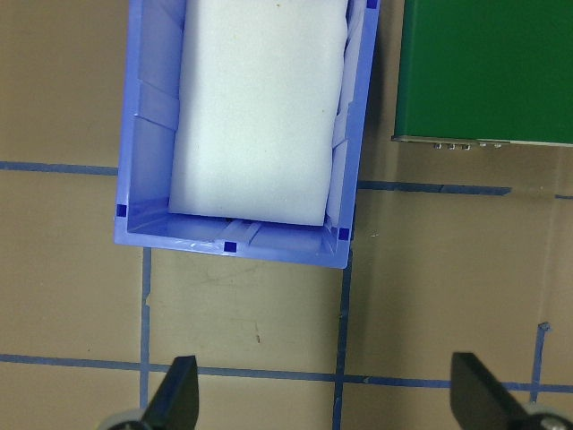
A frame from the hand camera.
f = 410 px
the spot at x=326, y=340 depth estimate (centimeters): 50.9
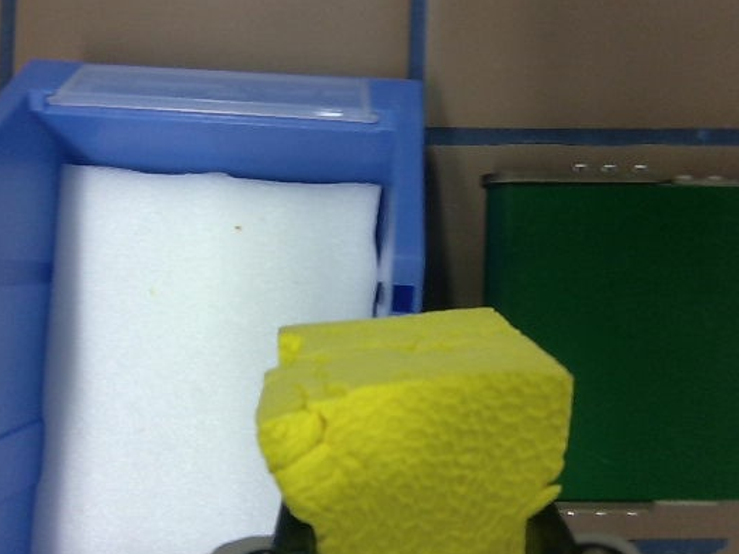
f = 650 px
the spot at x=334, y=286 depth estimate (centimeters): 34.8
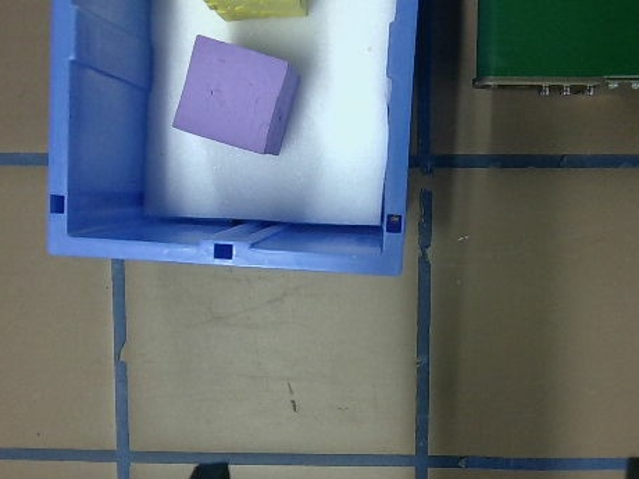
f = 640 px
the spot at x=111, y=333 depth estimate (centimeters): 53.3
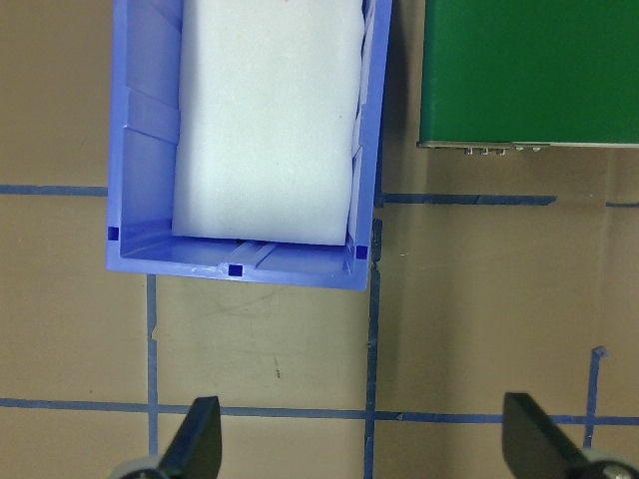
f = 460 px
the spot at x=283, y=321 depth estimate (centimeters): 50.3
